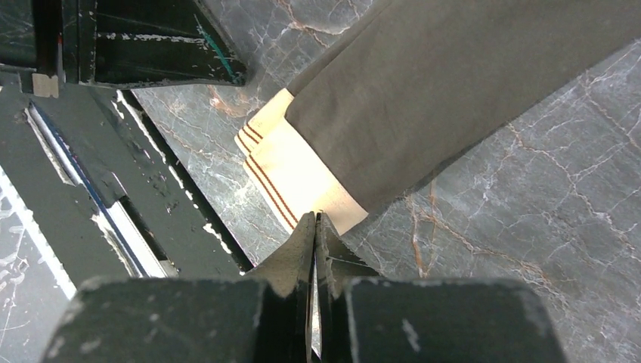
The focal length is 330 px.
> Which is at a greater distance from the camera, point (224,148) or point (346,57)?
Point (224,148).
> Now find how far point (85,257) is from point (224,148).
130mm.
> Checking: how far is point (194,16) from my camera right now?
147mm.
> Find the distance between point (346,117) and the camera.
169mm.
> how far away is point (462,95) from the camera in this shot
159mm.
> How much larger is the depth of point (85,257) than that of point (565,203)?
71mm.
